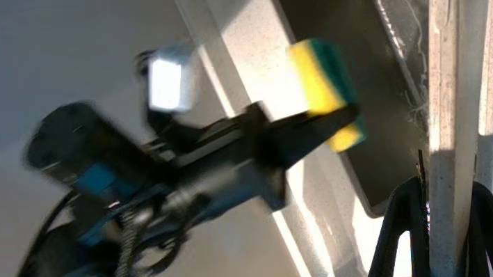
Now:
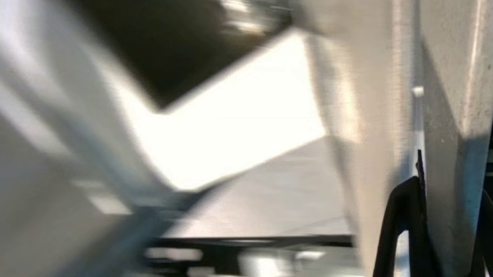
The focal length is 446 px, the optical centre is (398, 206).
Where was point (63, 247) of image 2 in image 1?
out of view
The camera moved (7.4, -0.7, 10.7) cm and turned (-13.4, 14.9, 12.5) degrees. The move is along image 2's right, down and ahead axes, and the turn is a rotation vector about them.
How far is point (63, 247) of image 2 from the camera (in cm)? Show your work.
In image 1: out of view, so can't triangulate
Estimated depth: about 66.9 cm
